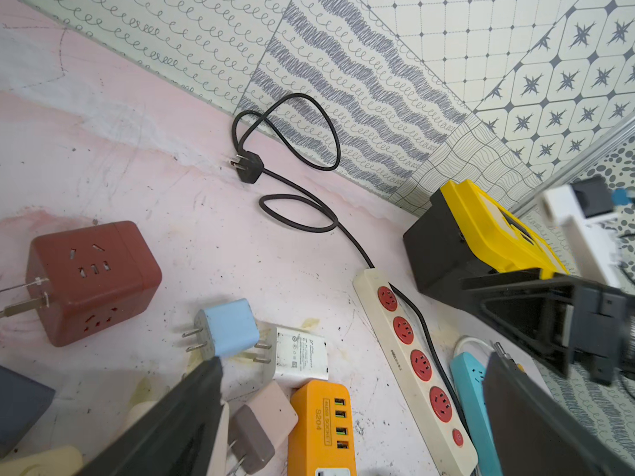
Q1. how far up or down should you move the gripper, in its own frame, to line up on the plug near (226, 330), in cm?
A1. down by 11.5

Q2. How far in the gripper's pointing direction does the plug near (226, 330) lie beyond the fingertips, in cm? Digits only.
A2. 12.1

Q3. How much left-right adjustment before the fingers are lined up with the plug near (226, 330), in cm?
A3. left by 11.2

